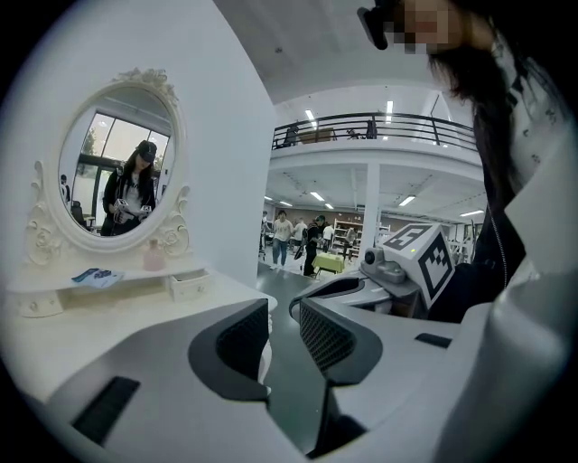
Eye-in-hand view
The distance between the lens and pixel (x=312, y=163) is 2.8 meters.
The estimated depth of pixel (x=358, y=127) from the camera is 2.6 meters.
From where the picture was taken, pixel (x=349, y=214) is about 5.3 meters away.
